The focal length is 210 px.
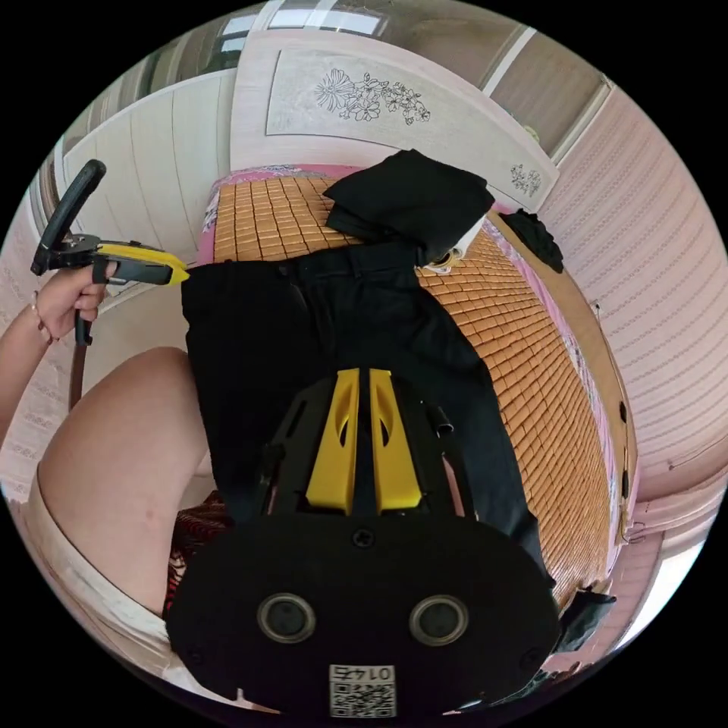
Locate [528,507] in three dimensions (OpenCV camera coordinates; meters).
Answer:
(0.314, 0.261, 0.290)

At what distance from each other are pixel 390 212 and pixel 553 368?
580 millimetres

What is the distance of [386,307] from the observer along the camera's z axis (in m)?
0.340

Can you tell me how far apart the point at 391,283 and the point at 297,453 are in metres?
0.351

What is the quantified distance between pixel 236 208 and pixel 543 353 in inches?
34.59

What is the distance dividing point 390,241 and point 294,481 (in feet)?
1.410

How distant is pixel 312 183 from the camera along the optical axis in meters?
0.466

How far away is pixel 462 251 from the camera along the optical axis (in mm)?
396

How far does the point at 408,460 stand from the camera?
0.229 ft

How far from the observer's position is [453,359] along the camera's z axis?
1.107 ft

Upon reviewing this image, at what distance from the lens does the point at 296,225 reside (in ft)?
1.232

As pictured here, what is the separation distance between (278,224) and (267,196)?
0.516ft

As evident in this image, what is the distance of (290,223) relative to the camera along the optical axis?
37.4 cm

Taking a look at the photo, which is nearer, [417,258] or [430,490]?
[430,490]

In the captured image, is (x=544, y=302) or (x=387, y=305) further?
(x=544, y=302)

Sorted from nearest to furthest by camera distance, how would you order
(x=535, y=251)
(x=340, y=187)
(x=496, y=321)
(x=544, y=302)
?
1. (x=340, y=187)
2. (x=496, y=321)
3. (x=544, y=302)
4. (x=535, y=251)

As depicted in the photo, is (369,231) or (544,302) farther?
(544,302)

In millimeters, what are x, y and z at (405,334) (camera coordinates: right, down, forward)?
(62, -60, 332)

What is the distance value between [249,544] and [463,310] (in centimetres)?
47.7

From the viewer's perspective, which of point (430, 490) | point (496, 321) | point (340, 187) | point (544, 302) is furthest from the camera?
point (544, 302)

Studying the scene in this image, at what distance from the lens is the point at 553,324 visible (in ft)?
1.887

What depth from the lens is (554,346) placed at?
20.33 inches

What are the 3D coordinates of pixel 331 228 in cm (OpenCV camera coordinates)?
(-7.4, -30.9, 39.4)
